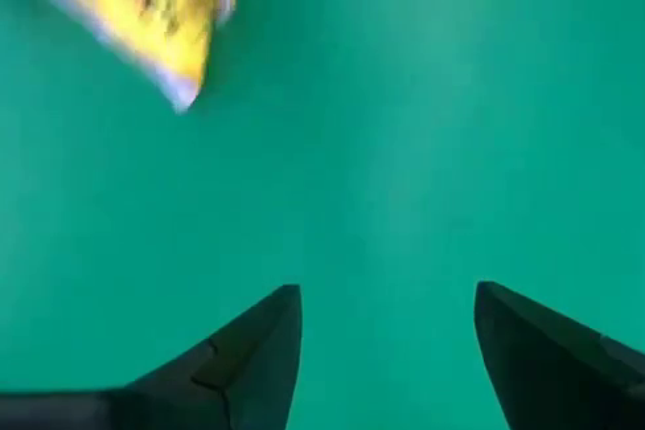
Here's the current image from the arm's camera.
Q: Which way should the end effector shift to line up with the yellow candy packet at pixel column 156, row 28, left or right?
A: left
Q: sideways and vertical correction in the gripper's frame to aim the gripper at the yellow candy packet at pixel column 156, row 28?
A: 8.3 cm to the left, then 7.2 cm up
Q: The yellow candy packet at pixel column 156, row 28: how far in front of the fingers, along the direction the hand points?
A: 8.3 cm
